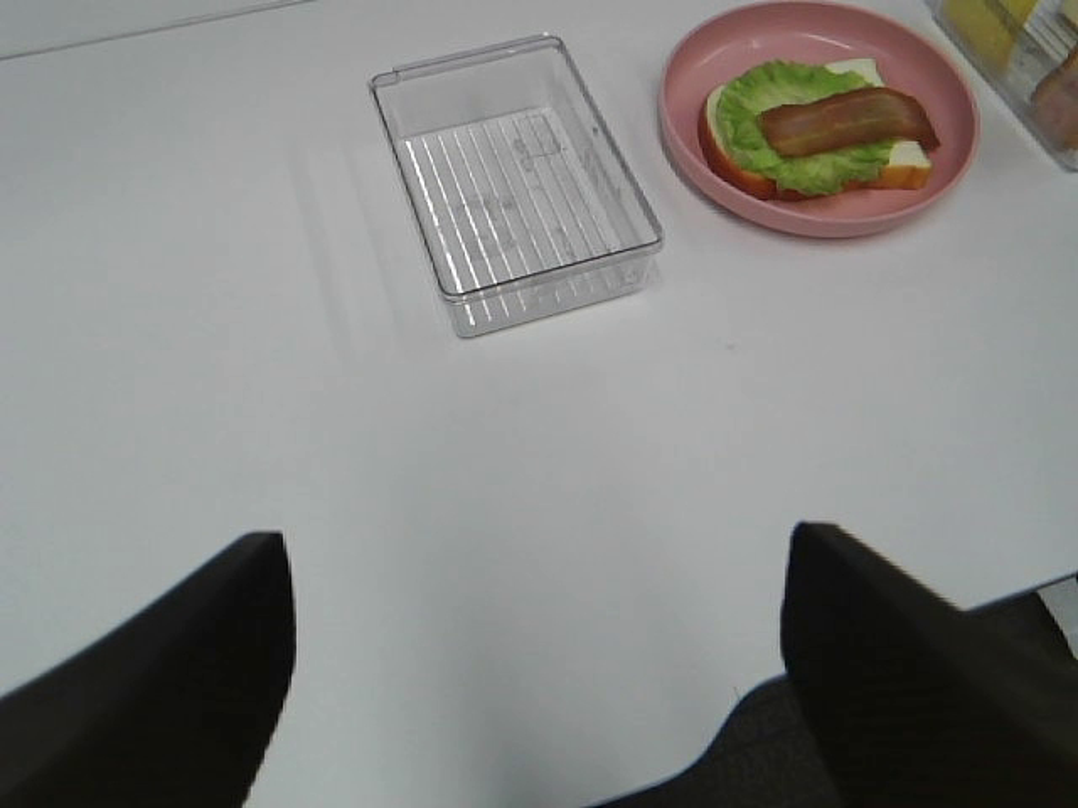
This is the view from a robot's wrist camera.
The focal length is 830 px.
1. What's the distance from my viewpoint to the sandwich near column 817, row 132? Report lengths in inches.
21.1 inches.
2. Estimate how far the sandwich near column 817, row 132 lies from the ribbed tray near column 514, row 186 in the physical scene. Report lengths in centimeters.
19.8 centimeters.
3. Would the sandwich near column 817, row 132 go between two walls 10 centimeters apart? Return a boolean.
False
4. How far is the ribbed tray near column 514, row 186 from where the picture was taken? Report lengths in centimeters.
55.6 centimeters.
